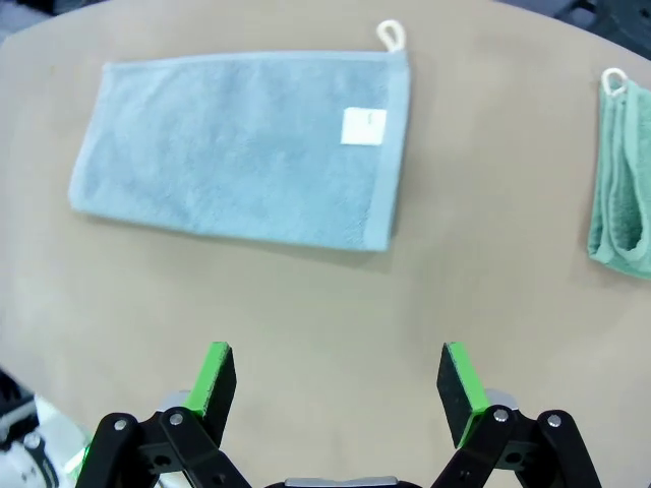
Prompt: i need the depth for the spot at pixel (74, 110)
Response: 0.37 metres.

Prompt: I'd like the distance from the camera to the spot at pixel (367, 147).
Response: 0.31 metres.

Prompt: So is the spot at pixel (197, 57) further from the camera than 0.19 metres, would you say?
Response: Yes.

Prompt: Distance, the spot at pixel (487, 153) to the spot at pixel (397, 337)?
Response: 0.18 metres.

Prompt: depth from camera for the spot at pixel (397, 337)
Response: 0.32 metres.

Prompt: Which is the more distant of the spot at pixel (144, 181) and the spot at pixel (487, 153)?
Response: The spot at pixel (144, 181).

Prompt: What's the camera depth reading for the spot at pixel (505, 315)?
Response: 0.30 metres.

